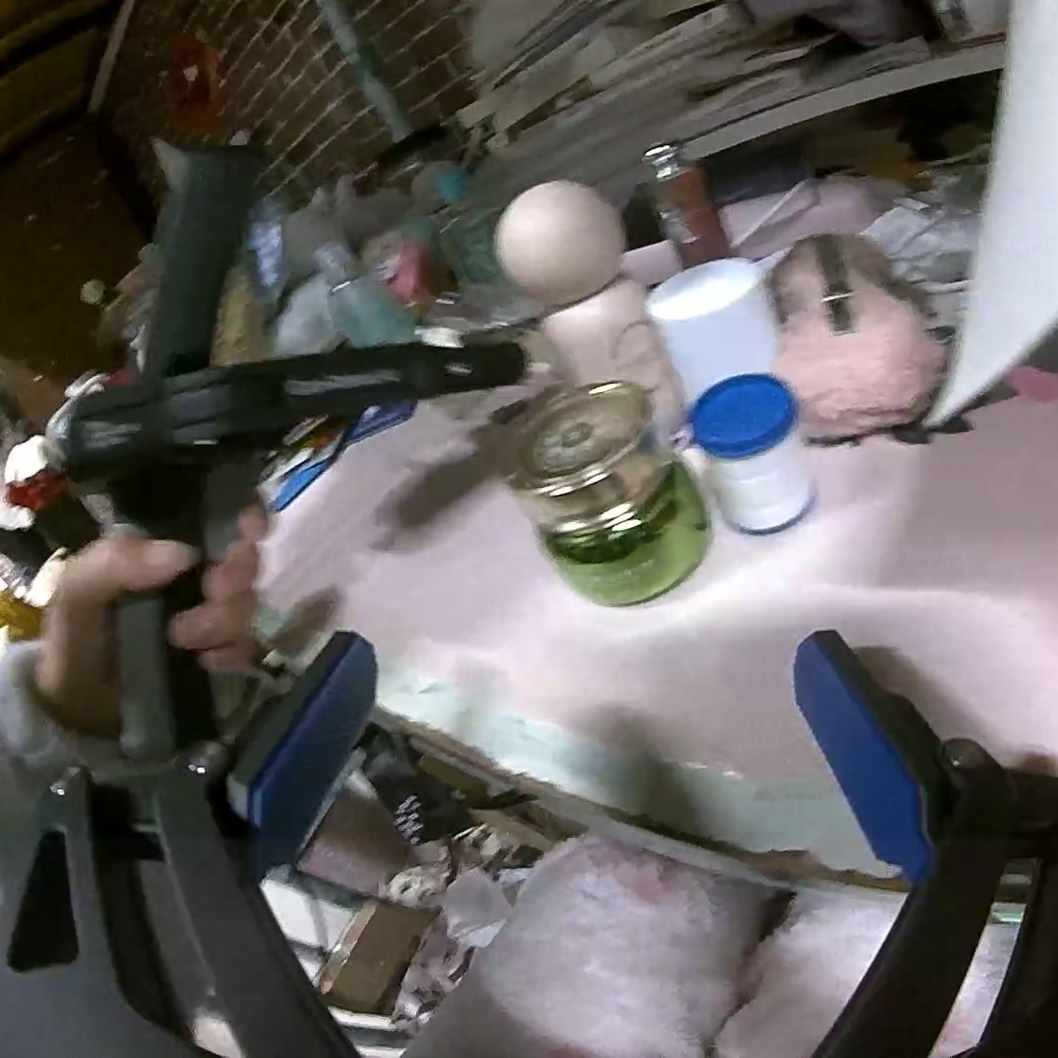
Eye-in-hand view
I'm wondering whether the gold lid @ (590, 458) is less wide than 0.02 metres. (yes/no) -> No.
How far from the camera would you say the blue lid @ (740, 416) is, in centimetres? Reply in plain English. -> The blue lid @ (740, 416) has a depth from the camera of 14.2 centimetres.
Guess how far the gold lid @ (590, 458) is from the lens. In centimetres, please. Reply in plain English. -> From where the picture was taken, the gold lid @ (590, 458) is about 13.6 centimetres away.
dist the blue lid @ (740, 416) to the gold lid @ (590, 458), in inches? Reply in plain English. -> The Euclidean distance from the blue lid @ (740, 416) to the gold lid @ (590, 458) measures 1.6 inches.
